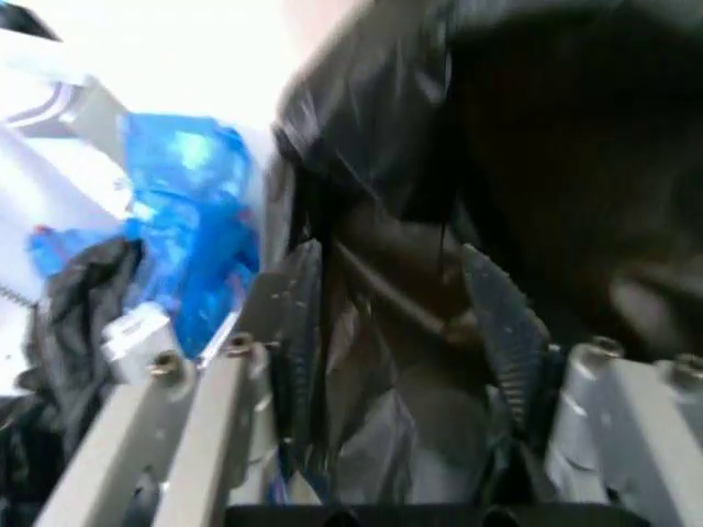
### Estimate, in the real 3D scene, the distance from the spot at pixel x=78, y=404 to the spot at pixel x=77, y=408.
0.2 in

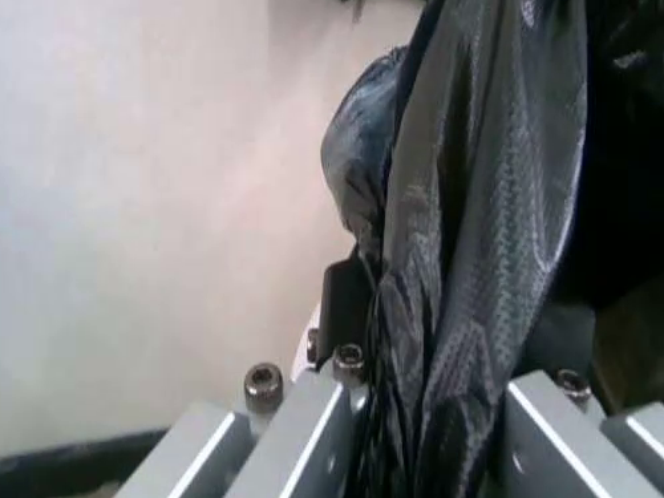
### Estimate, in the real 3D scene, the distance from the spot at pixel x=71, y=148 to the spot at pixel x=227, y=211.
4.7 in

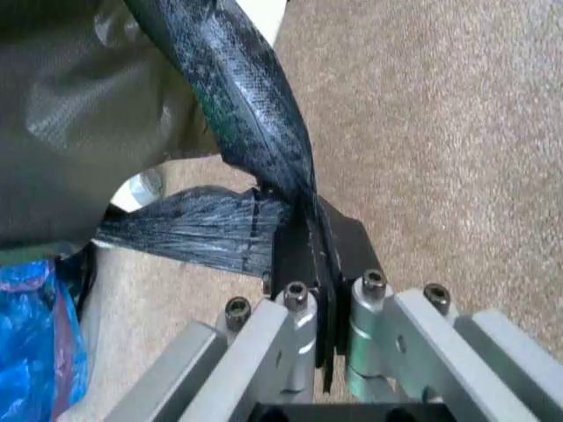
### Estimate, in the real 3D scene, the distance from the spot at pixel x=283, y=191 to the spot at pixel x=323, y=224.
1.0 in

